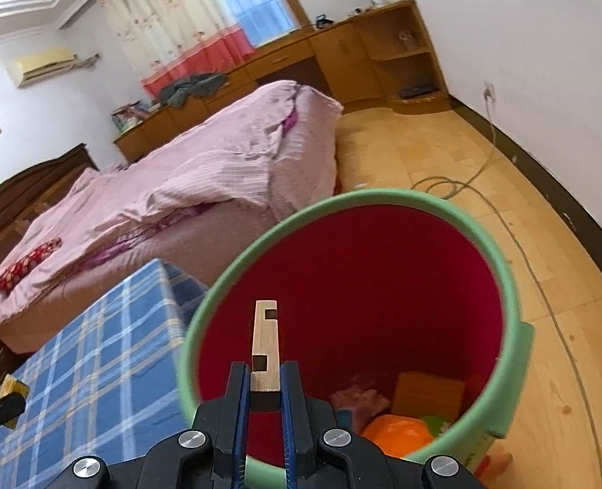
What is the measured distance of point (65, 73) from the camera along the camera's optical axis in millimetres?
2707

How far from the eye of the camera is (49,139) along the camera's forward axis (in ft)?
7.991

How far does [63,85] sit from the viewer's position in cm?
267.2

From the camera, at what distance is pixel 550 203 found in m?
1.014

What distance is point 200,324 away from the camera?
0.871ft

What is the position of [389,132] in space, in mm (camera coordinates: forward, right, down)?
(2184, 600, -757)

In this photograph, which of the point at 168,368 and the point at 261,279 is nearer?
the point at 168,368

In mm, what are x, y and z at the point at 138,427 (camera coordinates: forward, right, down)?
(225, -129, 145)

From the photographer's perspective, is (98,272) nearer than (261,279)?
No

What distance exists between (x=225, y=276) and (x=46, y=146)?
124.71 inches

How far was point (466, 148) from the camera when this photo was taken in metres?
1.593

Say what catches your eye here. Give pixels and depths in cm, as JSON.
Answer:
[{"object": "wooden clip", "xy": [265, 347], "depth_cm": 12.8}, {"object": "bin", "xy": [513, 347], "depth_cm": 16.1}]

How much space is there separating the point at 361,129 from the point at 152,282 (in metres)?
2.298

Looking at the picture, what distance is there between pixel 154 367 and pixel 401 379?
0.885ft

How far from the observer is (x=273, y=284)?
320 millimetres

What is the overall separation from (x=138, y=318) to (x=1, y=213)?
2469 millimetres

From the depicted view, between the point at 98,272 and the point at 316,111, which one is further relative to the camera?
the point at 316,111

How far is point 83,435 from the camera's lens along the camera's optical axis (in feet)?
0.783
